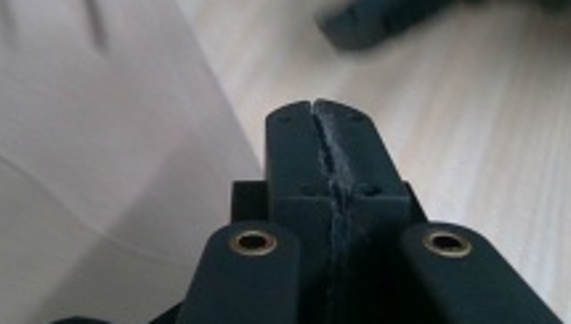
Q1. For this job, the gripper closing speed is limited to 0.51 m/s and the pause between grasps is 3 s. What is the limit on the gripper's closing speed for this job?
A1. 0.51 m/s

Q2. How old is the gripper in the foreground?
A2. The photo doesn't show the gripper's age, so I can't tell.

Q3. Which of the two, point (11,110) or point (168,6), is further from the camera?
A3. Point (168,6)

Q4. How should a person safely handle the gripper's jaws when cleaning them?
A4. Power the gripper off first and keep fingers out from between the jaws.

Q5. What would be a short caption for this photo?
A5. Black gripper above a pale surface

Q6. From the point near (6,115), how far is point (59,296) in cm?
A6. 5.9 centimeters

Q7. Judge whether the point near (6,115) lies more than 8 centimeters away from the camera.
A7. Yes

